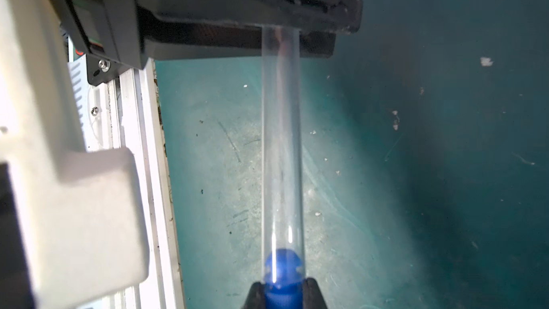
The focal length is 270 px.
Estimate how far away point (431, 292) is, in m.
0.16
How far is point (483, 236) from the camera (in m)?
0.15
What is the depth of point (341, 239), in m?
0.18
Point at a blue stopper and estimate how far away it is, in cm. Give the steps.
Location: (283, 285)
Endpoints: (265, 290), (301, 290)
Size in the image = 301 − 265 = 36 px
Real size ≈ 1.2 cm
Distance from the camera = focal length × real size / size in the image = 270 × 1.2 / 36 = 9.0 cm
